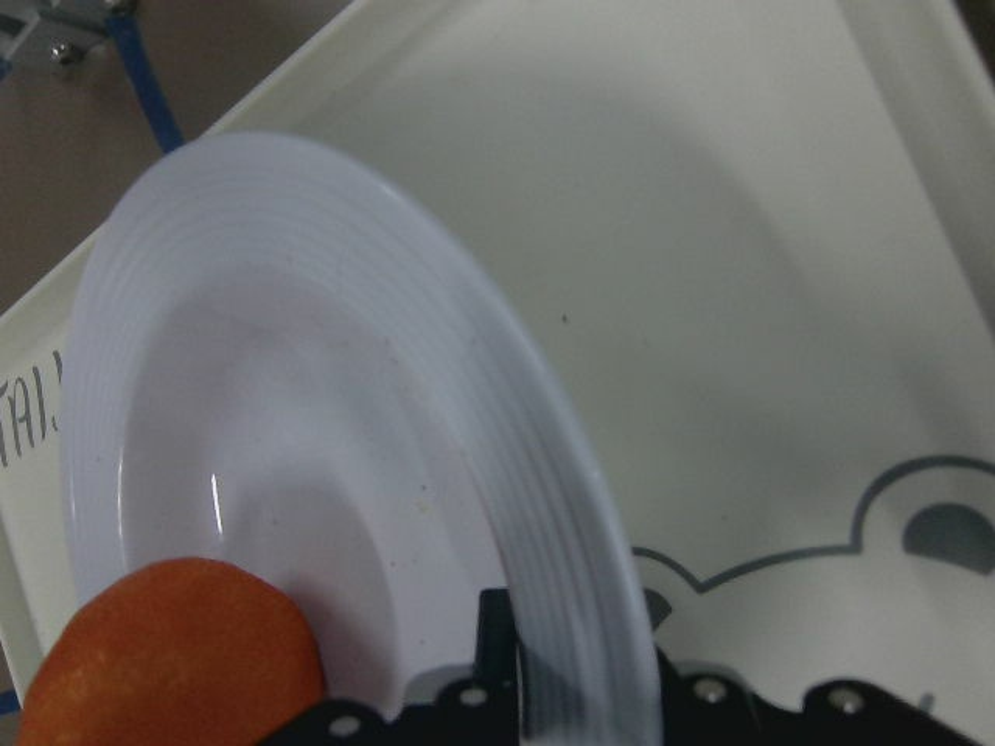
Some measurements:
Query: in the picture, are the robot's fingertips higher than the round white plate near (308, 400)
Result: No.
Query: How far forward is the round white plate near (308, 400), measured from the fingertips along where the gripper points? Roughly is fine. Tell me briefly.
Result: Around 5 cm to go.
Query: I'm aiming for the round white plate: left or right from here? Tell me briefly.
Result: The answer is left.
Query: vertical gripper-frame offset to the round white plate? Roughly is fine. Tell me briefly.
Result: Estimate: 4 cm up.
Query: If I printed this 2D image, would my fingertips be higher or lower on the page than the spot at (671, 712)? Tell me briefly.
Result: In the 2D image, the fingertips appear higher than the spot at (671, 712).
